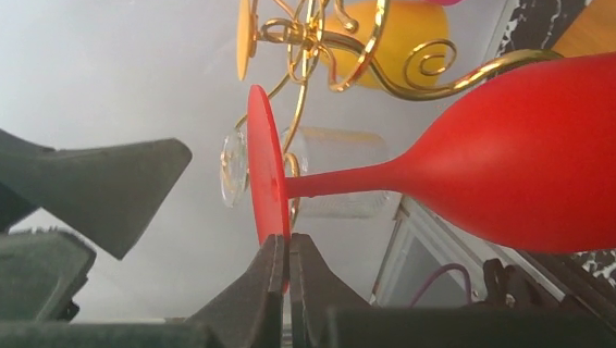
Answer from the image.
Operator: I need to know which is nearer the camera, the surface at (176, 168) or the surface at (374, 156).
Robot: The surface at (176, 168).
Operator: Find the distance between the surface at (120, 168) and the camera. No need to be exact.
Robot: 22 cm.
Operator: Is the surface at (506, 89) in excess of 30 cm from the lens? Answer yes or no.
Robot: No.
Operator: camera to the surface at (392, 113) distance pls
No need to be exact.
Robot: 66 cm.
